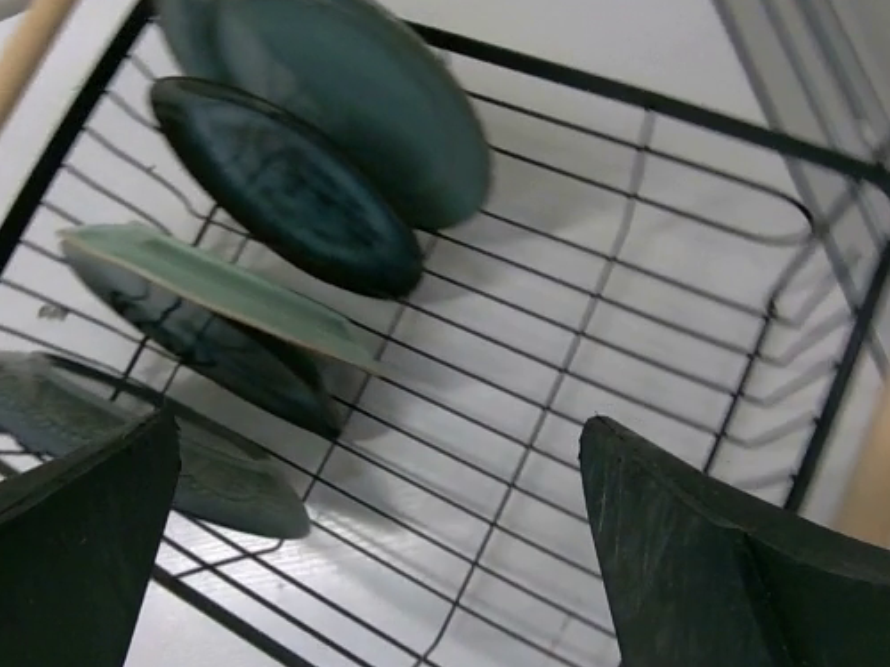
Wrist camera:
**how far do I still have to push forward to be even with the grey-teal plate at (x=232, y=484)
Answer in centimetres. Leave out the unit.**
9.1

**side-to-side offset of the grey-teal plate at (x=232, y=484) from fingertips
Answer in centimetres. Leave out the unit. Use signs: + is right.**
-8.2

